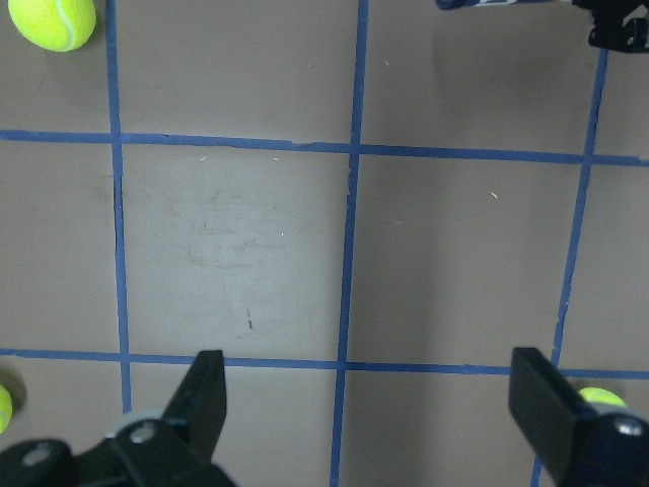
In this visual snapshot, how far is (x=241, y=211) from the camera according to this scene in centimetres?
49.4

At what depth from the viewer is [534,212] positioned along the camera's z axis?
499 millimetres

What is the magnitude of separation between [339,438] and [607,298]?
0.341 m

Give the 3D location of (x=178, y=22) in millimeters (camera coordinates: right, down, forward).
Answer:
(-147, -210, 453)

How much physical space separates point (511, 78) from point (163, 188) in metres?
0.367

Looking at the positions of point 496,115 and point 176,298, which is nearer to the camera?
point 496,115

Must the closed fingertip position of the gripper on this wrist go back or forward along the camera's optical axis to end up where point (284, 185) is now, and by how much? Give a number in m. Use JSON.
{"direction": "forward", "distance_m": 0.330}

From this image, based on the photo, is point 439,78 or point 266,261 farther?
point 266,261

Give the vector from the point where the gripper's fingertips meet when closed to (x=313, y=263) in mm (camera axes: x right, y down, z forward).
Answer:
(-32, -16, 348)

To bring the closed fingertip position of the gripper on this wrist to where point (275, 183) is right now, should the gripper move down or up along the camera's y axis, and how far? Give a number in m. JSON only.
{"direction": "up", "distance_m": 0.099}

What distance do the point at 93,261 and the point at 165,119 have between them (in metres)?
0.170

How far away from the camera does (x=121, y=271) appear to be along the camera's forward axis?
19.92 inches

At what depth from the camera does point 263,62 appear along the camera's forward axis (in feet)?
1.518

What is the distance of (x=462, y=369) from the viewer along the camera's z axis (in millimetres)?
537

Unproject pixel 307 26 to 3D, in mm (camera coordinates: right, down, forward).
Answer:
(-24, -207, 456)

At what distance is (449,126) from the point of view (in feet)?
1.569

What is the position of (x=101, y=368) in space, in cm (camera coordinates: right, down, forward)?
(-25.9, 14.2, 53.0)

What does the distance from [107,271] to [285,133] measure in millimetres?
240

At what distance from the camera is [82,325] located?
519 mm

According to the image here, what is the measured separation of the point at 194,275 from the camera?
0.508 meters

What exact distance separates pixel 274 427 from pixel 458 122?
0.394m

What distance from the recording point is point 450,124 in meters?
0.478

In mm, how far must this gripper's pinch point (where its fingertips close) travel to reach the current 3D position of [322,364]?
387

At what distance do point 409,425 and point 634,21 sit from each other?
0.447 metres
